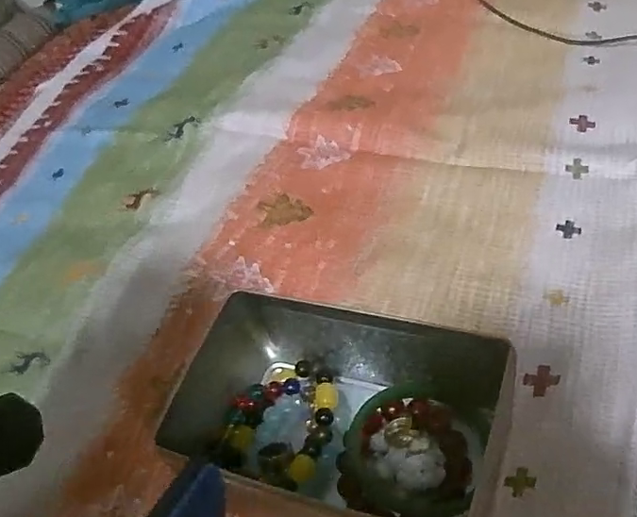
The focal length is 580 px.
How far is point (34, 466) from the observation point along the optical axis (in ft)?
0.976

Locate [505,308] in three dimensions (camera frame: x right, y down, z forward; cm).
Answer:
(10.4, 2.8, 31.3)

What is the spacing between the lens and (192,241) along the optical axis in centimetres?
39.8

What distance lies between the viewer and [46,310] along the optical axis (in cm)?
39.0

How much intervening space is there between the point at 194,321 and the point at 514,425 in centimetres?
19.5

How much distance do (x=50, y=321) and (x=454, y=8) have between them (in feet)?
1.573

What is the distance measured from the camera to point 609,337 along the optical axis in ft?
0.921

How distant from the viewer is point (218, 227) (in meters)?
0.402

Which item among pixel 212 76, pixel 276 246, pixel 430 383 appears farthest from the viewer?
pixel 212 76

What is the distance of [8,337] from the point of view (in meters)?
0.383

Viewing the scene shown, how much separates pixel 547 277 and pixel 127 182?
13.47 inches

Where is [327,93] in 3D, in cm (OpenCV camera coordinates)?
(0.4, -14.2, 49.1)

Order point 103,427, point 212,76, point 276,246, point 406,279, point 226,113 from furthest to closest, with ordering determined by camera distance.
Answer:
1. point 212,76
2. point 226,113
3. point 276,246
4. point 406,279
5. point 103,427

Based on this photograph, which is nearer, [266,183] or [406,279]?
[406,279]

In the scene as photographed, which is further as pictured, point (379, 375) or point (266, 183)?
point (266, 183)

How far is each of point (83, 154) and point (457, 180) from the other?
0.356 m

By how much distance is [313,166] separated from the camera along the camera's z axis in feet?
1.407

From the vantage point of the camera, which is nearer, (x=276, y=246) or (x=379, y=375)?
(x=379, y=375)

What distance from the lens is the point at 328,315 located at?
26.5 centimetres

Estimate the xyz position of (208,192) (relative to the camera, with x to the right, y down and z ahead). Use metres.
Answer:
(-0.084, -0.050, 0.432)

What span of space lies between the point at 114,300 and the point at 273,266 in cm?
11.4

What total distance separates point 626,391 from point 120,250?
348mm

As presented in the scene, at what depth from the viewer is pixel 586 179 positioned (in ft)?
1.184
